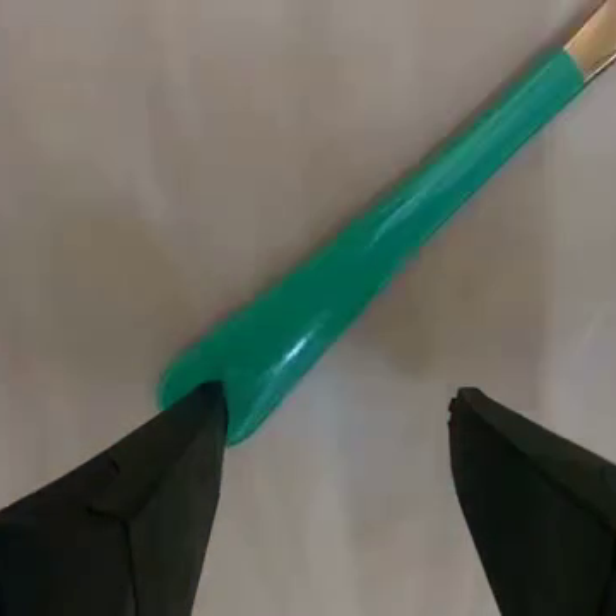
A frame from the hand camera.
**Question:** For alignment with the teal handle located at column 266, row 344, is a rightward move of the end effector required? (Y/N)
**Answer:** N

